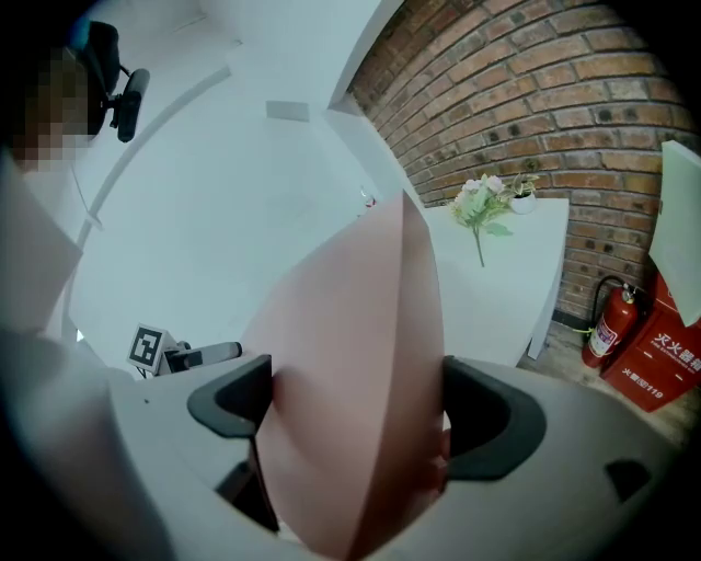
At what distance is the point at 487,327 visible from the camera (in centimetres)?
19.6

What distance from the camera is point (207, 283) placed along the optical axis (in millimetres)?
731

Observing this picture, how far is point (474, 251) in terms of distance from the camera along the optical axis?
12.16 inches

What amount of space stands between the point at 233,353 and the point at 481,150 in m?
0.880

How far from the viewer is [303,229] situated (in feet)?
2.812

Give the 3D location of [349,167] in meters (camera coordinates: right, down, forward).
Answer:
(-0.017, -0.611, 0.795)

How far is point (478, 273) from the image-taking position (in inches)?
10.56

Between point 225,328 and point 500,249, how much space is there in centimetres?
122.5

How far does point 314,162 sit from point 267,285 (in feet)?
2.399

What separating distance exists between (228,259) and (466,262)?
100.4cm

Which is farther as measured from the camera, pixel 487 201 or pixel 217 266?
pixel 217 266

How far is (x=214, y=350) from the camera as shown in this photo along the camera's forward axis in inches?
6.59

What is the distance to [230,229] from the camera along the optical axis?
729mm

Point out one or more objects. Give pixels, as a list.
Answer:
- red brick wall (527, 99)
- red fire extinguisher (608, 319)

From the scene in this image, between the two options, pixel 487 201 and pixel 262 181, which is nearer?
pixel 487 201

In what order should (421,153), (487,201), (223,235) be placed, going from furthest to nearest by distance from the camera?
(223,235), (421,153), (487,201)

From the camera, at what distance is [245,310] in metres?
0.835

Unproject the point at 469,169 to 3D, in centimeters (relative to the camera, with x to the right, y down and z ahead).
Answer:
(47.6, -45.5, 52.1)
